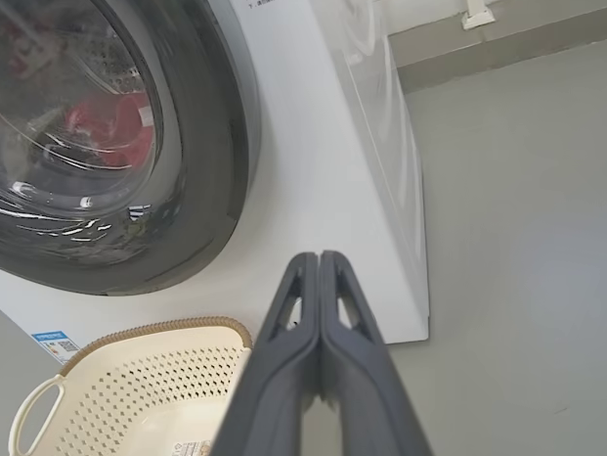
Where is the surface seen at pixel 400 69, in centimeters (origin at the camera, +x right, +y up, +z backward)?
(21.2, 34.8, -103.7)

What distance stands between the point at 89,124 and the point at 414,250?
15.94 inches

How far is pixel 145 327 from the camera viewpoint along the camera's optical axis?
60.6 cm

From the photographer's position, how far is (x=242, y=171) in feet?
1.264

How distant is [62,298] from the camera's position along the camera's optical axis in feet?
2.057

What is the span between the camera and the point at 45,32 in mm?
453

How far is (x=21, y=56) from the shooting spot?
1.573 ft

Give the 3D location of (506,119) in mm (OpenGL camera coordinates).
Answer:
(373, 199, -873)

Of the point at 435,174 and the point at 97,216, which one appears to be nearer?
the point at 97,216

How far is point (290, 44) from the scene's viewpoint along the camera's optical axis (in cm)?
35.3

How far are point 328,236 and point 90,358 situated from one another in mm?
363

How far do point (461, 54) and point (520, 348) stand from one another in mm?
690

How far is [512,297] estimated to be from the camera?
58.9cm

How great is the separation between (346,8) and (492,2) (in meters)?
0.834

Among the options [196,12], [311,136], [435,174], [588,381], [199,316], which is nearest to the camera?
[196,12]

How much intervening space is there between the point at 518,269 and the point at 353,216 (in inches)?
11.24

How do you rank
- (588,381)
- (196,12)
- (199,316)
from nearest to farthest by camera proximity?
(196,12)
(588,381)
(199,316)

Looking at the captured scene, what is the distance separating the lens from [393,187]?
0.486 m

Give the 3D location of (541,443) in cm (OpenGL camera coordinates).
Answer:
(21.8, -19.8, -45.7)

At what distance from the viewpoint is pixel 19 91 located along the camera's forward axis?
1.690ft

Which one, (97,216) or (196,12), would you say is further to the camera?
(97,216)

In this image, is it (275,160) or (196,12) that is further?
(275,160)

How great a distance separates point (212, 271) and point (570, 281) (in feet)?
1.374
